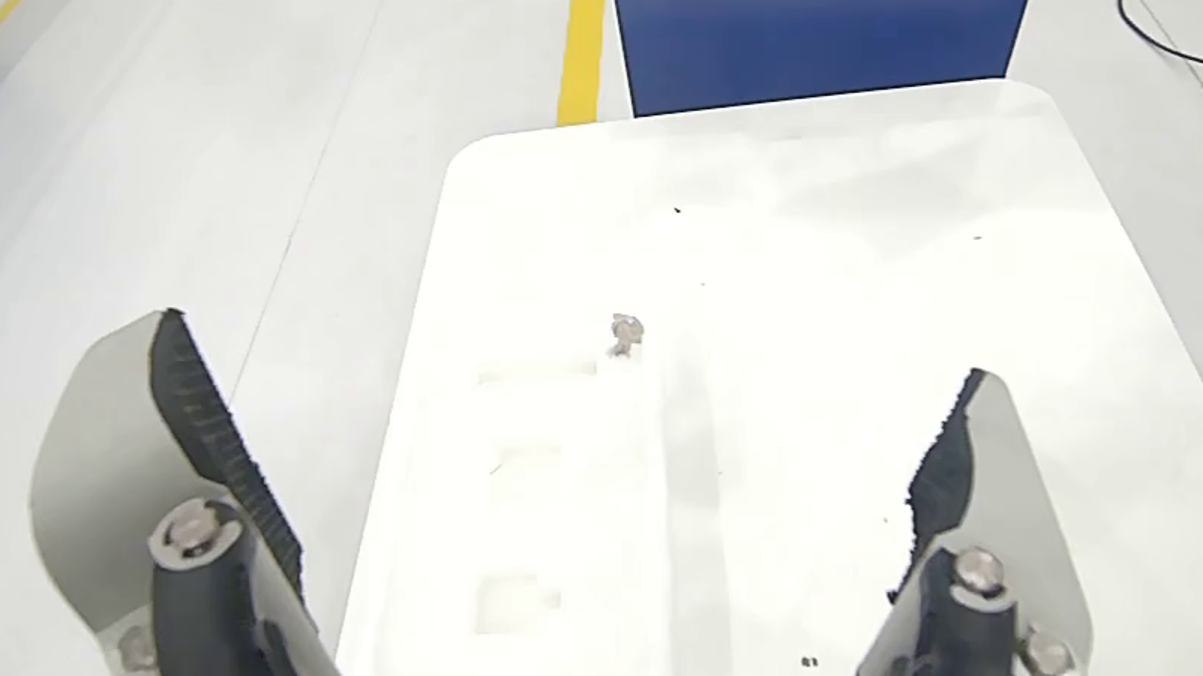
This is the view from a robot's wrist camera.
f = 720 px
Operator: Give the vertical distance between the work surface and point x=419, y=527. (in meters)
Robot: roughly 0.032 meters
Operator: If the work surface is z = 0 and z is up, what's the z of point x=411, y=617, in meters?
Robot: roughly 0.033 meters
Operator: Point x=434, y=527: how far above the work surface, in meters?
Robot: roughly 0.031 meters
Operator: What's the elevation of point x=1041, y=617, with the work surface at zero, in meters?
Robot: roughly 0.381 meters
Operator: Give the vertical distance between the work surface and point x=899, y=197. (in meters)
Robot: roughly 0.000 meters
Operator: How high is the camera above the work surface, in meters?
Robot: roughly 0.471 meters
